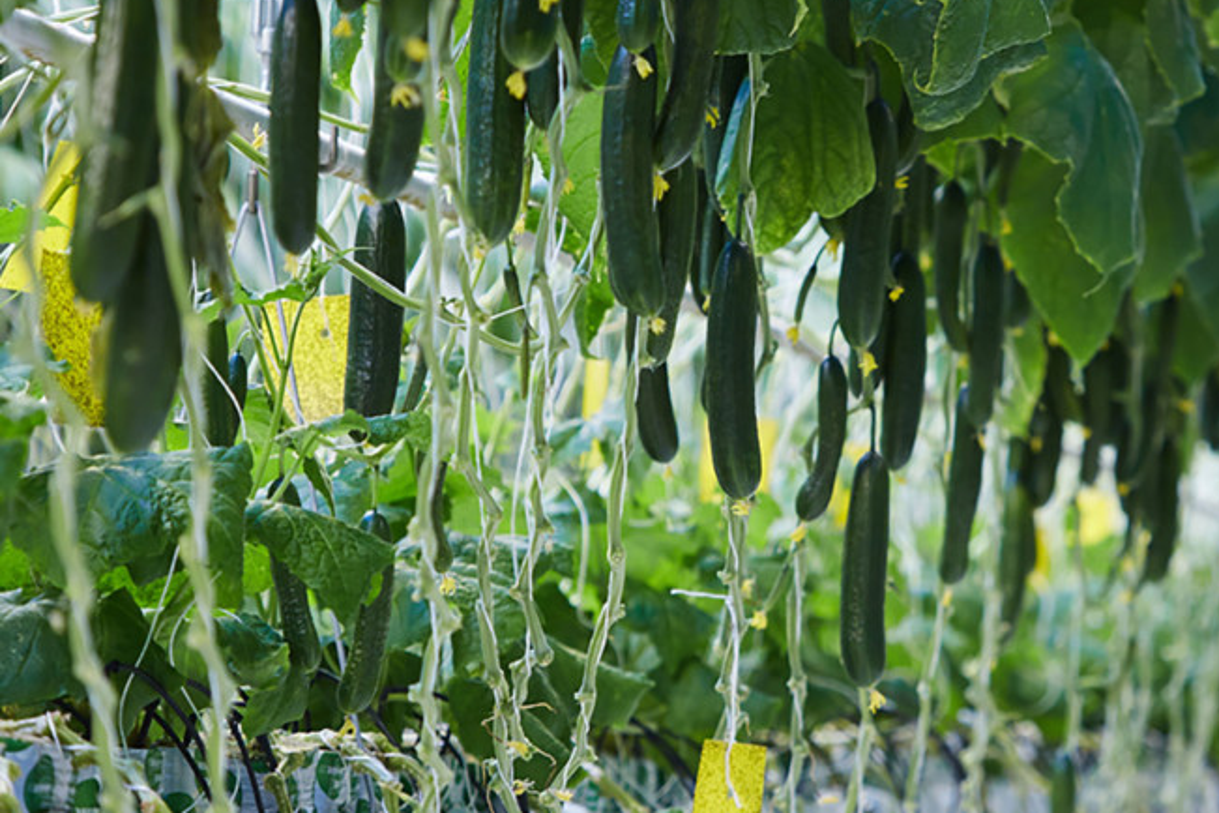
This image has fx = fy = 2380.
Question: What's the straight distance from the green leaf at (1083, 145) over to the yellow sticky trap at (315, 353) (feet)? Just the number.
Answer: 1.8

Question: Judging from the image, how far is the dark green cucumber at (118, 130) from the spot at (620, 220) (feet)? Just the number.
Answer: 1.0

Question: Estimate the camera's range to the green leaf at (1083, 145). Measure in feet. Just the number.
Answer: 5.3

